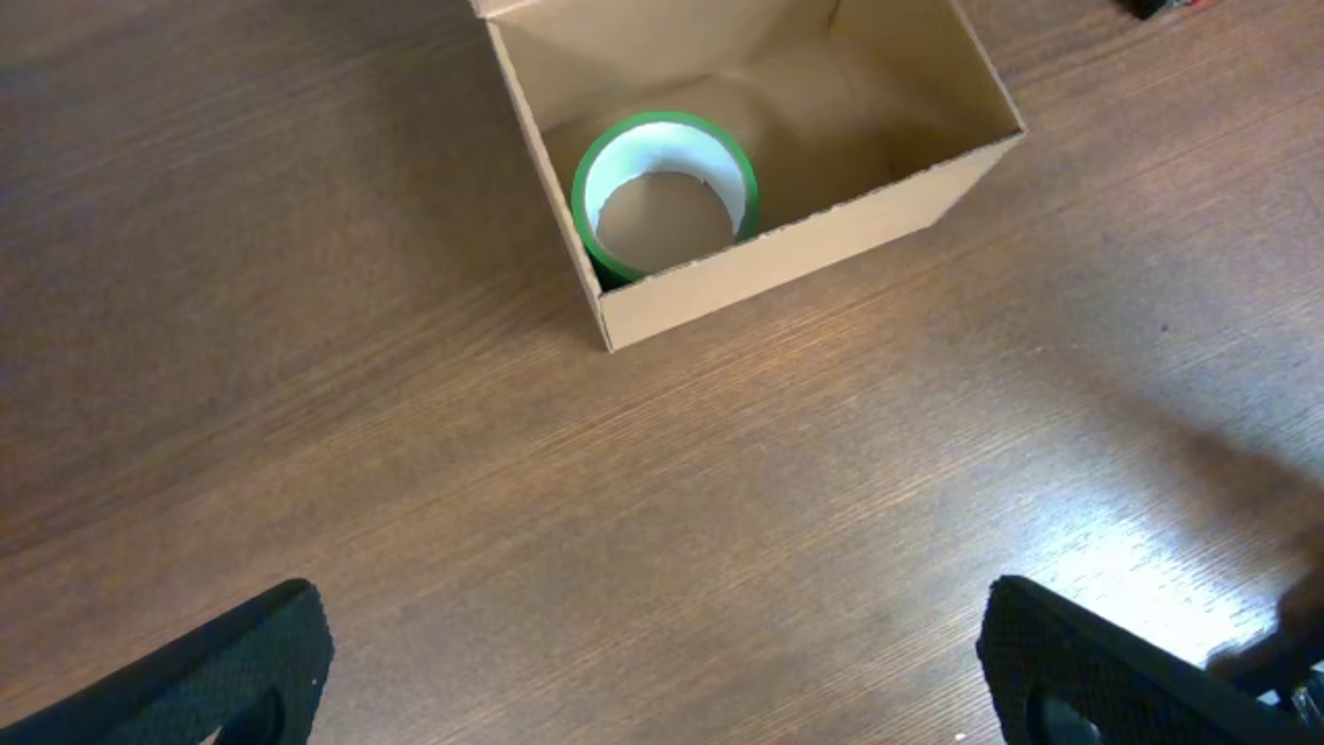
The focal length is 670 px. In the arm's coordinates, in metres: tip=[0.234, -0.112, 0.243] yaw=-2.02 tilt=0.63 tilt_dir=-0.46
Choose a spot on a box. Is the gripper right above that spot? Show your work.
Box: at (853, 90)
Spot straight below the gripper: (657, 528)
Offset right in the image ≈ 0.111 m
Offset up in the image ≈ 0.248 m
Image right, in the arm's axes = (cos(yaw), sin(yaw)) = (cos(-2.02), sin(-2.02)) = (-0.434, -0.901)
Image up, in the arm's axes = (-sin(yaw), cos(yaw)) = (0.901, -0.434)
Move = offset right * image right + offset up * image up = 0.111 * (-0.434, -0.901) + 0.248 * (0.901, -0.434) = (0.175, -0.208) m
New position = tip + move = (0.234, -0.112) + (0.175, -0.208) = (0.409, -0.320) m
Distance to move = sqrt(0.175^2 + (-0.208)^2) = 0.272 m
Lined up (within 0.02 m)? 0.272 >= 0.02, so no
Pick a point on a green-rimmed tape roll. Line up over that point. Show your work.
Green-rimmed tape roll: at (658, 141)
Spot straight below the gripper: (657, 528)
Offset right in the image ≈ -0.002 m
Offset up in the image ≈ 0.192 m
Image right, in the arm's axes = (cos(yaw), sin(yaw)) = (cos(-2.02), sin(-2.02)) = (-0.434, -0.901)
Image up, in the arm's axes = (-sin(yaw), cos(yaw)) = (0.901, -0.434)
Move = offset right * image right + offset up * image up = -0.002 * (-0.434, -0.901) + 0.192 * (0.901, -0.434) = (0.174, -0.082) m
New position = tip + move = (0.234, -0.112) + (0.174, -0.082) = (0.408, -0.194) m
Distance to move = sqrt(0.174^2 + (-0.082)^2) = 0.192 m
Lined up already (within 0.02 m)? 0.192 >= 0.02, so no
